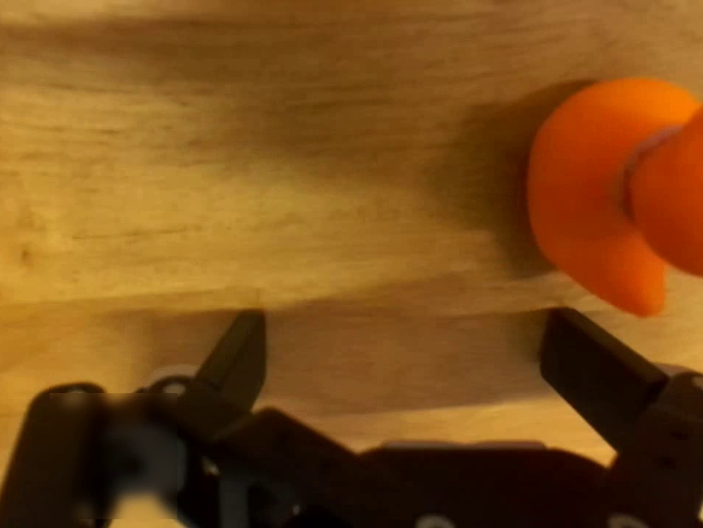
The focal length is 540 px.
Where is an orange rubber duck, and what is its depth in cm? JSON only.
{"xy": [644, 189], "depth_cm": 9.7}
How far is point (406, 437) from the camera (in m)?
0.170
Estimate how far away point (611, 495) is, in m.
0.074
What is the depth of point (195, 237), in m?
0.138
